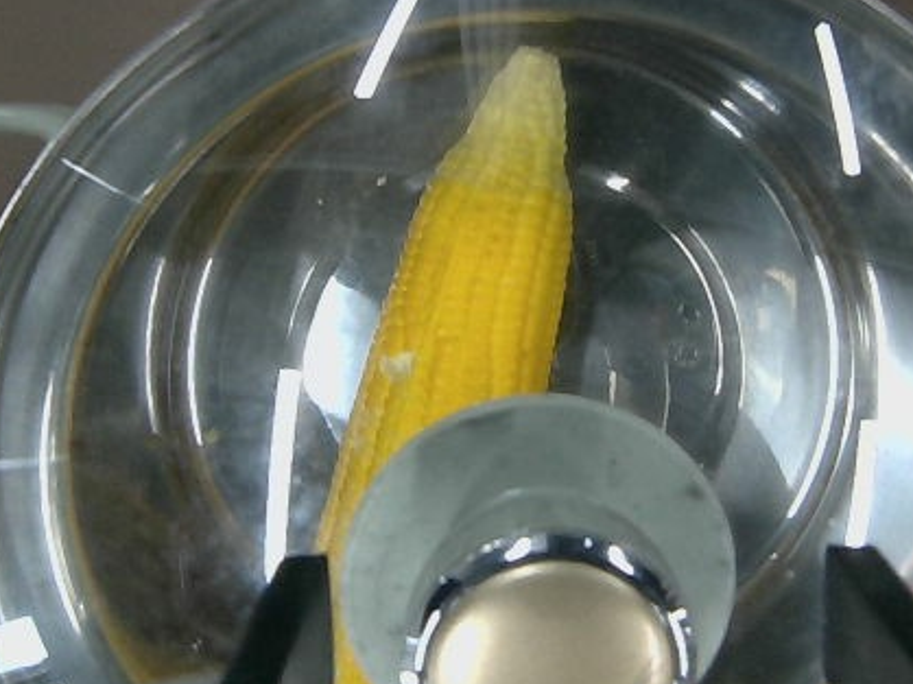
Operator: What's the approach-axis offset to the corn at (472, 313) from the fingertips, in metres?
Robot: around 0.089 m
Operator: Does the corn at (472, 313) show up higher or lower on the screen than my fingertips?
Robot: higher
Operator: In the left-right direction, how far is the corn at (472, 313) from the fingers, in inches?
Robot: left 0.7 in
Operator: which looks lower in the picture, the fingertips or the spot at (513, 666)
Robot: the spot at (513, 666)
